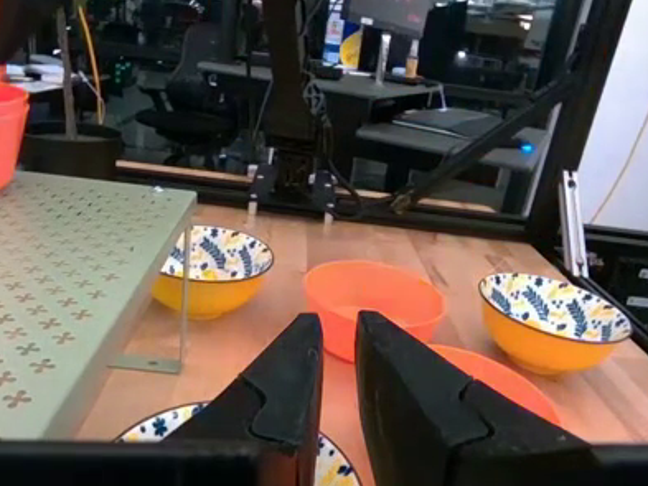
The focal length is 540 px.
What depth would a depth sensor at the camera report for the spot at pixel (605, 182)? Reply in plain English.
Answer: Somewhere near 2640 mm.
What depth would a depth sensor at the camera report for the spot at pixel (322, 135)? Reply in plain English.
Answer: Somewhere near 712 mm.
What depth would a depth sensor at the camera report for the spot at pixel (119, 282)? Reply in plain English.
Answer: Somewhere near 213 mm.
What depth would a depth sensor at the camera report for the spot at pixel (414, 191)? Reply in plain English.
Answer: Somewhere near 781 mm.
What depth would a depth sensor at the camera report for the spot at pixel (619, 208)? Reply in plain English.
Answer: Somewhere near 2686 mm.
